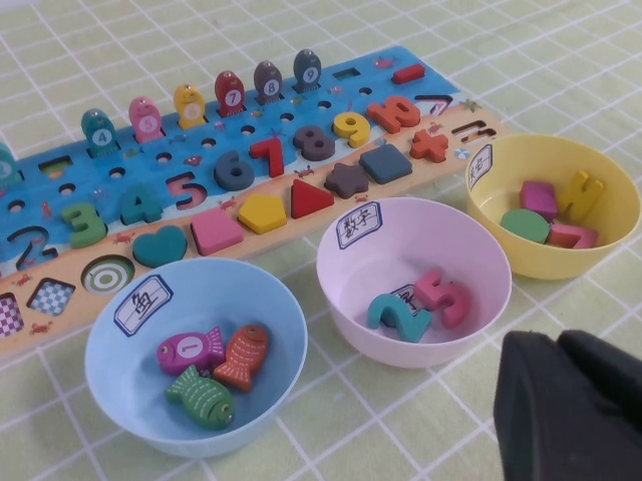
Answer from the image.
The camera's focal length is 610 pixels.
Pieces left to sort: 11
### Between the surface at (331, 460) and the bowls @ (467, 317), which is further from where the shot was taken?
bowls @ (467, 317)

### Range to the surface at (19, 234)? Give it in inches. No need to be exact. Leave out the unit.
17

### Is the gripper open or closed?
I can't tell, because only a dark part at the right edge is in view.

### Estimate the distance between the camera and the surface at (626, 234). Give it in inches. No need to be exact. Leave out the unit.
16

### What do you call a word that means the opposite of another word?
A word that means the opposite of another is called an antonym.

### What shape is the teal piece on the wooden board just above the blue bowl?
A heart.

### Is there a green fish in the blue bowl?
Yes, there is.

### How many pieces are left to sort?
There are 11 pieces left to sort.

